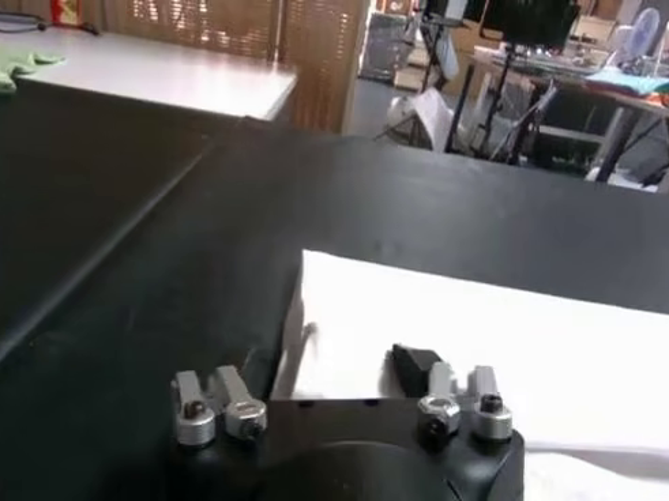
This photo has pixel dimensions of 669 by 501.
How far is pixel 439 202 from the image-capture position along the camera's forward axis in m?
0.463

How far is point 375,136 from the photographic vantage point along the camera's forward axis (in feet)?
12.182

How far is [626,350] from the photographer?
0.953 feet

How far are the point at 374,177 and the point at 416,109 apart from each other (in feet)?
9.324

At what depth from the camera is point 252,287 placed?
28.4cm

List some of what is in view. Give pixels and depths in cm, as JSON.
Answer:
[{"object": "shirt", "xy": [529, 341], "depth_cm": 28.2}]

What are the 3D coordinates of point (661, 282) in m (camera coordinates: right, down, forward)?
(0.280, 0.027, 0.395)

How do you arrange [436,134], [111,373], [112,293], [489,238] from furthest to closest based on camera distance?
1. [436,134]
2. [489,238]
3. [112,293]
4. [111,373]

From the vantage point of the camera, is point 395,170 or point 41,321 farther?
point 395,170

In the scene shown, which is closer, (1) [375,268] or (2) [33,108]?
(1) [375,268]

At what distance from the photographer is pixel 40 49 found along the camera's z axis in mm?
790

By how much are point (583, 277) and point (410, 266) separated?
0.153 m

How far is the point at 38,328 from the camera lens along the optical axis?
220mm

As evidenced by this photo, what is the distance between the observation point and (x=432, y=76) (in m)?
4.227

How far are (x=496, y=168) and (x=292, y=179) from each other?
0.964 feet

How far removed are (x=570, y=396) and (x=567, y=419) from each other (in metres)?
0.016

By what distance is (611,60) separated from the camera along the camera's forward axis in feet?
12.153

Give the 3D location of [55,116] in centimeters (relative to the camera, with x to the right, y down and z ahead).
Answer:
(-32.0, -15.3, 49.3)
